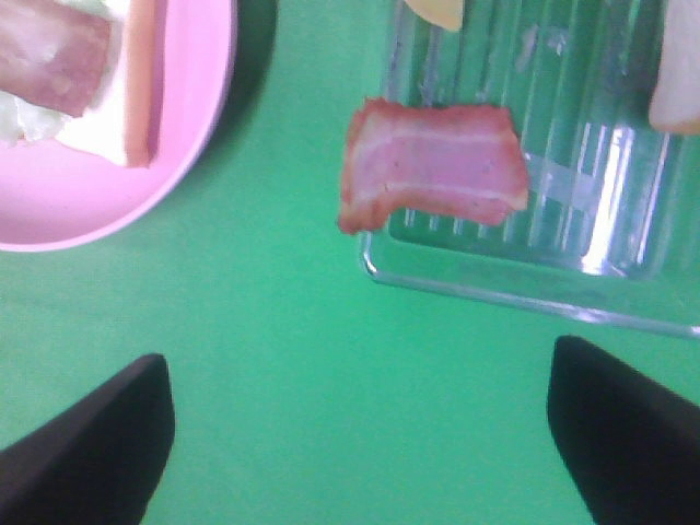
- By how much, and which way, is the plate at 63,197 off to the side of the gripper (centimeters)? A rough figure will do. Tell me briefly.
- Best guess: 13 cm left.
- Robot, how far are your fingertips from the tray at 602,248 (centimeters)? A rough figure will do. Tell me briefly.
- It's 17 cm.
